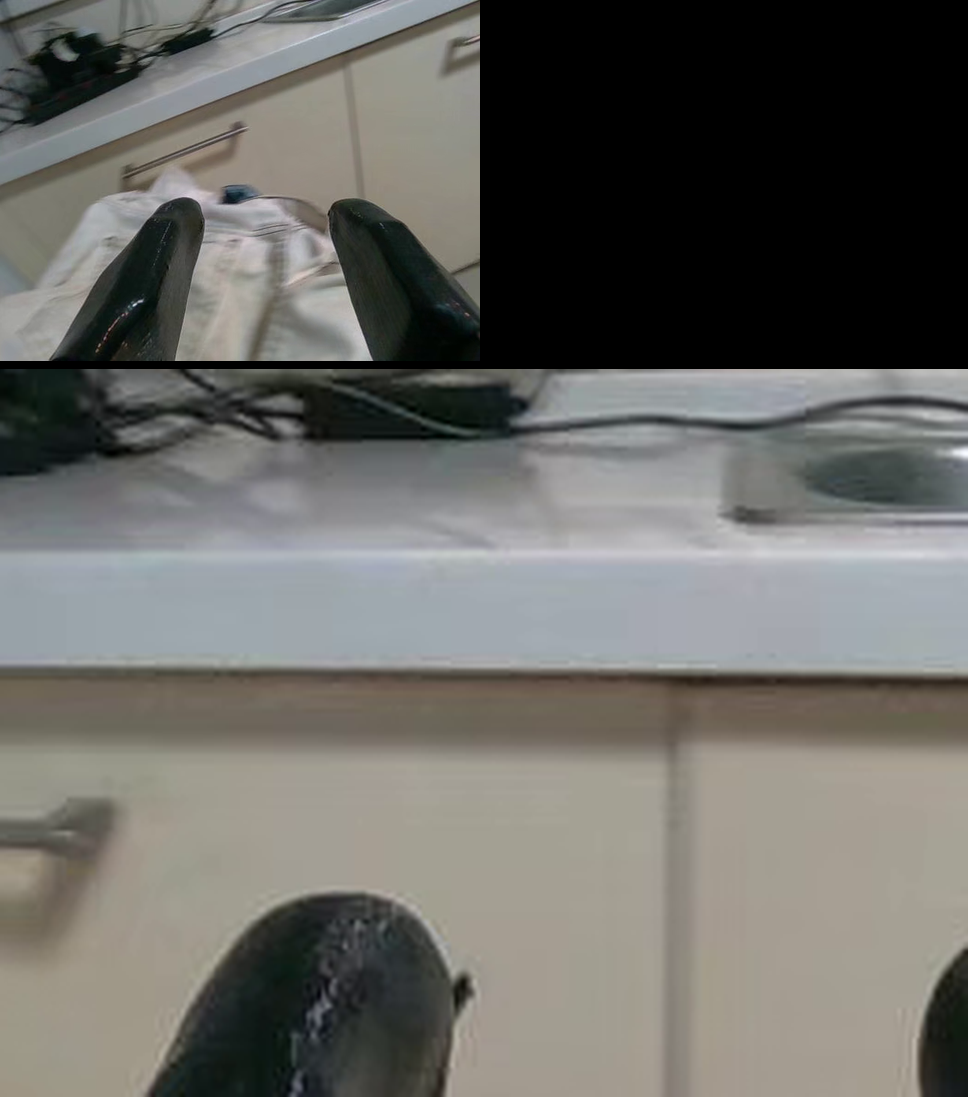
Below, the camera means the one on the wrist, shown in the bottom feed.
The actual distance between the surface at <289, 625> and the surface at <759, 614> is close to 134 millimetres.
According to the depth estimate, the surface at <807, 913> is 437 millimetres from the camera.
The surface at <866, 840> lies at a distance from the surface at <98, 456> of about 511 millimetres.
